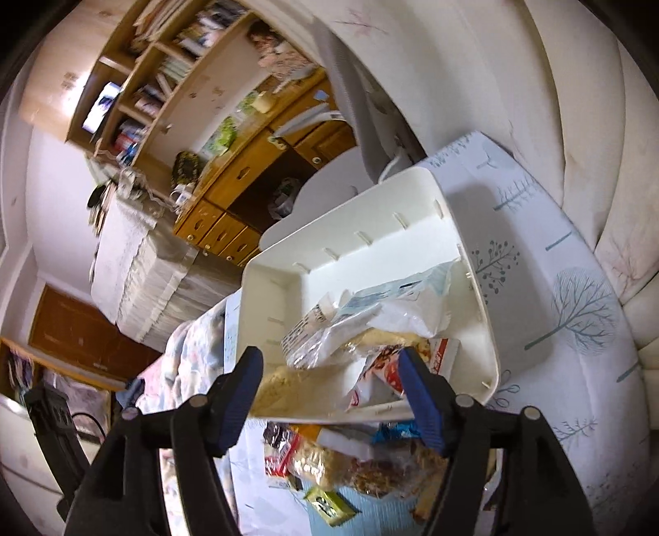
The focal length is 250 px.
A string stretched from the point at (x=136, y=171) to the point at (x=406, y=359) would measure 161.5 centimeters.
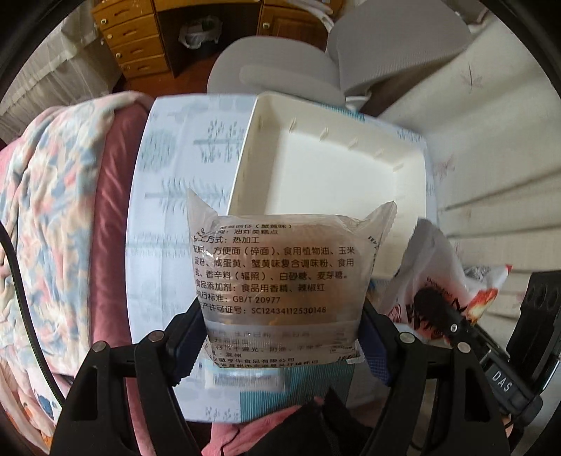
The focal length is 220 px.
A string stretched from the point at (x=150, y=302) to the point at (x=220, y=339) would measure 29.8 centimeters.
